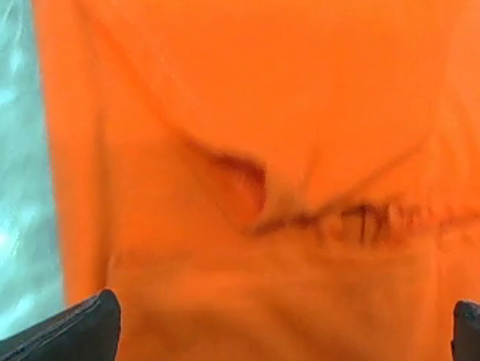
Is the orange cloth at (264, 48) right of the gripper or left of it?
Easy: left.
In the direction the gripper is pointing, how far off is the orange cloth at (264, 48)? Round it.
Estimated 14 cm.
